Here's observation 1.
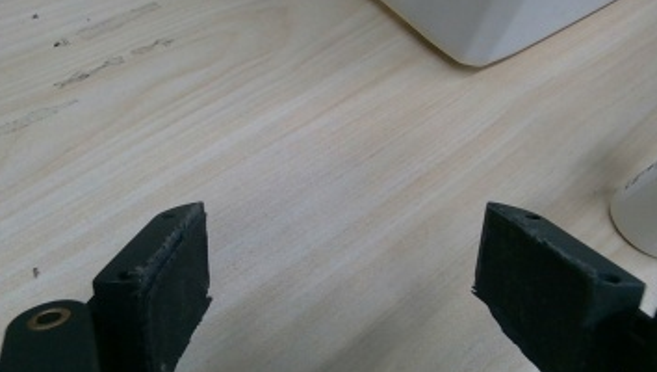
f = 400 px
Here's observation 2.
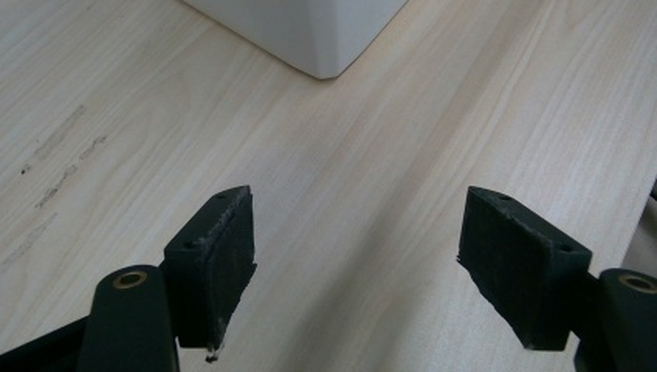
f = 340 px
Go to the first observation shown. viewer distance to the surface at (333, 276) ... 5 inches
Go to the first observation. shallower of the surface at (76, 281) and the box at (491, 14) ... The surface at (76, 281)
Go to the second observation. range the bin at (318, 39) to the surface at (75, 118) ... 6 inches
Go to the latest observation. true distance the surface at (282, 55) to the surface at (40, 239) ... 6 inches
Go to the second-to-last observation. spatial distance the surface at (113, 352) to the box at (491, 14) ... 6 inches
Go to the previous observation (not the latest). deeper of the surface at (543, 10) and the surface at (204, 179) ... The surface at (543, 10)
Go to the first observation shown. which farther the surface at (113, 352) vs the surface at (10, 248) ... The surface at (10, 248)
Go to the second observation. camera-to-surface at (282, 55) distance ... 7 inches
